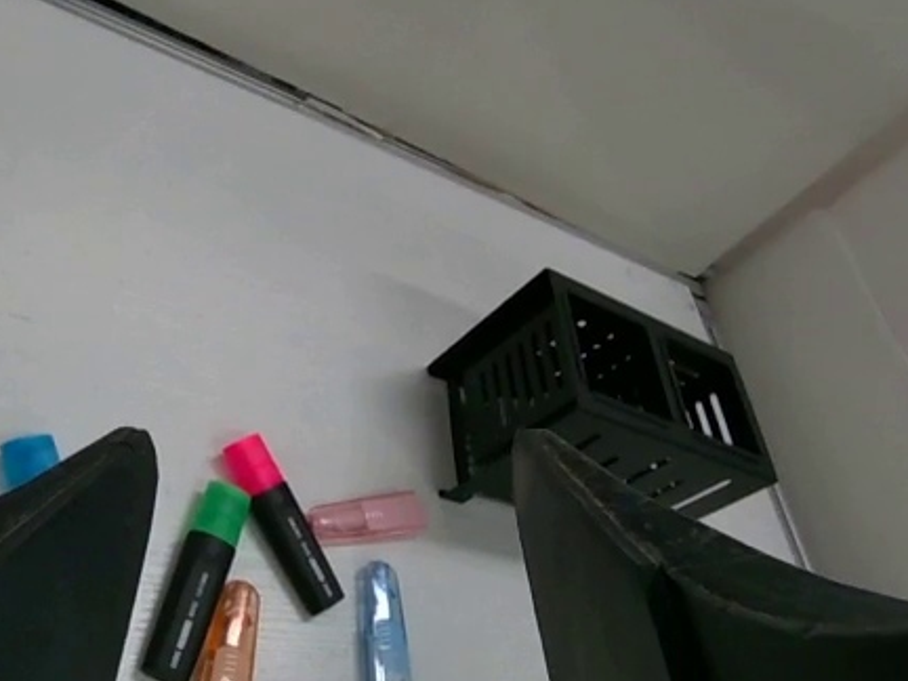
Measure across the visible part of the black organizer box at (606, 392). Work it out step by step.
Actual span ≈ 21.1 cm
Edges: (445, 382), (747, 401)
Apparent span = √((747 − 445)² + (401 − 382)²) = 303 px
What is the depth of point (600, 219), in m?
0.905
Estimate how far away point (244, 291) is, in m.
0.542
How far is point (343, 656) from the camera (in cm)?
44.2
